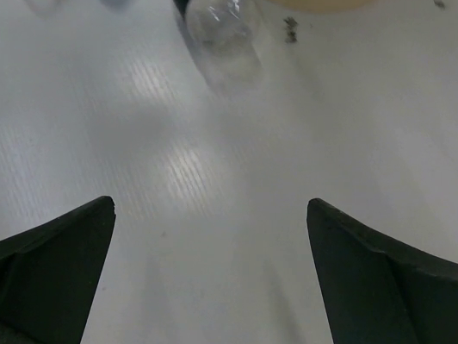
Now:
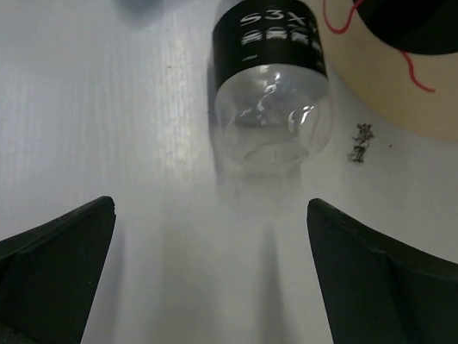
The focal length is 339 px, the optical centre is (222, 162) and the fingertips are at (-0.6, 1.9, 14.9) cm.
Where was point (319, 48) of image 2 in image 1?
out of view
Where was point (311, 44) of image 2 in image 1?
out of view
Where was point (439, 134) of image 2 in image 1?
[338, 6]
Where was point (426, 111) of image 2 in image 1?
out of view
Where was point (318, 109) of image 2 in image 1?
[245, 0]
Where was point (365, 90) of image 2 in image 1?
out of view
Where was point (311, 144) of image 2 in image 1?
[250, 23]
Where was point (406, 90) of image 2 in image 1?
out of view
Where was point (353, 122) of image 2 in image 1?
[280, 19]
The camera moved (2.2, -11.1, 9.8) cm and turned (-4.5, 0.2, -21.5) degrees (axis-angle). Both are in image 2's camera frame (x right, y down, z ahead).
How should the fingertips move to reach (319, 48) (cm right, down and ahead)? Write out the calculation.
Same point in image 1: out of view, so can't triangulate
Depth ≈ 17.4 cm
Right of the camera = (x − centre x) × depth / focal length = (319 − 222) × 17.4 / 339 = 5.0 cm
Down from the camera = (y − centre y) × depth / focal length = (48 − 162) × 17.4 / 339 = -5.9 cm
Offset = (right, down, depth) − fingertips = (5.0, -5.9, 17.4) − (-0.6, 1.9, 14.9) = (5.6, -7.8, 2.5) cm
Would the fingertips close on that exact spot? no
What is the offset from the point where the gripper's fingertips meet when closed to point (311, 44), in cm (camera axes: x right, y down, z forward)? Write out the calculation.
Same point in image 1: out of view, so can't triangulate
Depth ≈ 16.7 cm
Right of the camera = (x − centre x) × depth / focal length = (311 − 222) × 16.7 / 339 = 4.4 cm
Down from the camera = (y − centre y) × depth / focal length = (44 − 162) × 16.7 / 339 = -5.8 cm
Offset = (right, down, depth) − fingertips = (4.4, -5.8, 16.7) − (-0.6, 1.9, 14.9) = (5.0, -7.7, 1.8) cm
Would the fingertips close on that exact spot? no
